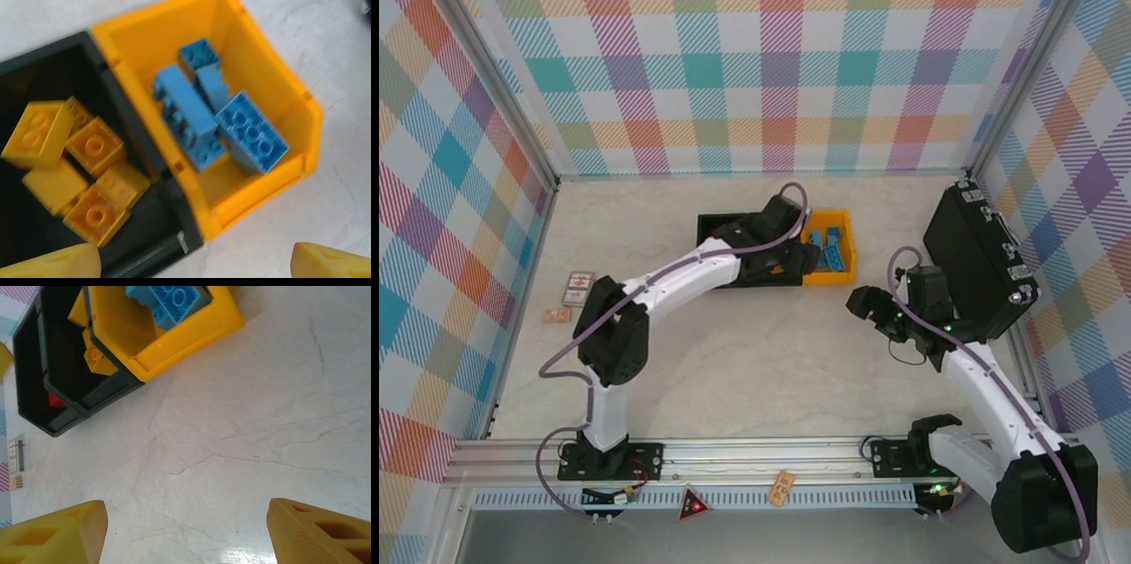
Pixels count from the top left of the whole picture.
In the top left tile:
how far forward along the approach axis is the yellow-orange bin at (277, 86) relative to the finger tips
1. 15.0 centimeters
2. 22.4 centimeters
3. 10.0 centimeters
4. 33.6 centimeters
1
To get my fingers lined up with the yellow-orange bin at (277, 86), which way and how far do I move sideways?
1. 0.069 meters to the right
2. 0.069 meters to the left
1
